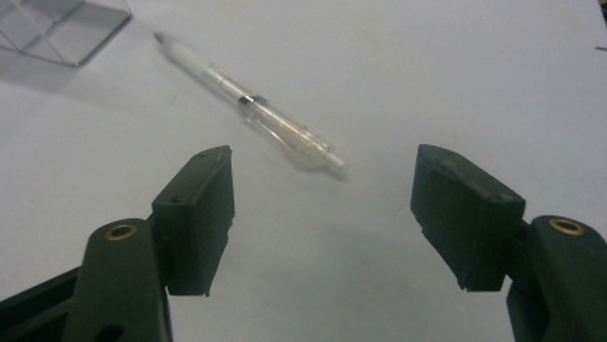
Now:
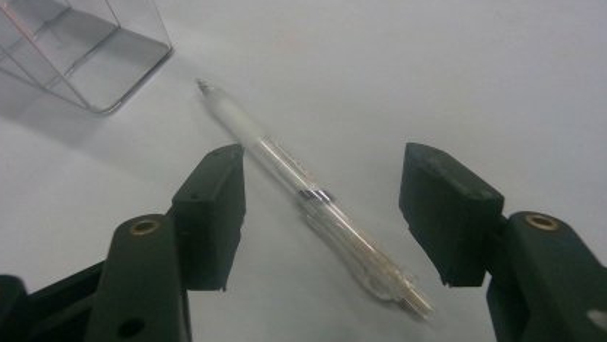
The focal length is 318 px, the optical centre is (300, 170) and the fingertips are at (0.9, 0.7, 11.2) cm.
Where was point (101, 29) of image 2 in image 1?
[67, 4]
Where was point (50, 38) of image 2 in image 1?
[31, 10]
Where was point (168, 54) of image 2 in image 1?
[128, 19]
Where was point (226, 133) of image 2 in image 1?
[182, 70]
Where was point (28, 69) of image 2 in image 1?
[9, 35]
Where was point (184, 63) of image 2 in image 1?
[141, 24]
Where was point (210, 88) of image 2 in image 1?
[164, 36]
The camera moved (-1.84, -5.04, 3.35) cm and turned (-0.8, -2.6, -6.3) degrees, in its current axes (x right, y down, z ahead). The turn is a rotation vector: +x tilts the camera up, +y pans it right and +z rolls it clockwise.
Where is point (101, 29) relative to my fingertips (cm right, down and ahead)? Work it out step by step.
In image 1: (67, 4)
Lens distortion: small
Corrected for the turn = (67, 4) rotated by (0.8, 2.6, 6.3) degrees = (106, -20)
Shift in y = -20 - 29 = -49 px
Pixels from centre = -20 - 170 = -190 px
Depth = (focal length · move down - pixels from centre · move ahead) / shift = (318 · (-5.04) - (-190) · 3.35) / (-49) = (-1602.72 - (-636.5)) / (-49) = -966.22 / (-49) = 19.7 cm
Right of the camera ≈ -12.5 cm
Down from the camera ≈ -8.8 cm
Offset = (right, down, depth) - fingertips = (-12.5, -8.8, 19.7) - (0.9, 0.7, 11.2) = (-13.4, -9.5, 8.5) cm
Between the fingers? no
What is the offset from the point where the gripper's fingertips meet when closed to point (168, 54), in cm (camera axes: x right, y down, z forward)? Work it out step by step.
In image 1: (128, 19)
Lens distortion: small
Corrected for the turn = (128, 19) rotated by (0.8, 2.6, 6.3) degrees = (162, 0)
Shift in y = 0 - 54 = -54 px
Pixels from centre = 0 - 170 = -170 px
Depth = (focal length · move down - pixels from centre · move ahead) / shift = (318 · (-5.04) - (-170) · 3.35) / (-54) = (-1602.72 - (-569.5)) / (-54) = -1033.22 / (-54) = 19.1 cm
Right of the camera = (x - centre x) · depth / focal length = (168 - 300) · 19.1 / 318 = -7.9 cm
Down from the camera = (y - centre y) · depth / focal length = (54 - 170) · 19.1 / 318 = -7.0 cm
Offset = (right, down, depth) - fingertips = (-7.9, -7.0, 19.1) - (0.9, 0.7, 11.2) = (-8.8, -7.7, 7.9) cm
Between the fingers? no
